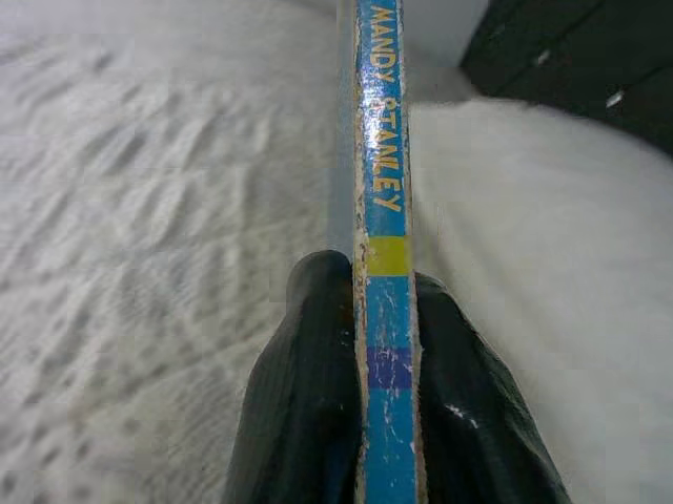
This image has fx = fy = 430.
[request] I want to know how far the point at (339, 363) is from the point at (583, 443). Give it in cm. Leave out the unit.
[reply] 24.3
[request] How long would a straight line from the point at (284, 198) to the point at (187, 418) be in cm? Leave out the unit.
[reply] 25.2
[request] How far off is the point at (339, 363) from whoever took this picture in cm? Leave out the unit.
[reply] 6.0
[request] Quick sanity check: the point at (248, 323) more than 20 centimeters out from the camera? True or false?
[reply] true
[request] camera to the point at (159, 236) distance pls
Give it in cm. Leave out the unit.
[reply] 34.0
[request] Quick one: depth of the point at (187, 418) in cm? Leave out the unit.
[reply] 24.3
[request] Estimate the distance between the camera and the point at (600, 323). Give it in cm. Leave out the unit.
[reply] 27.4
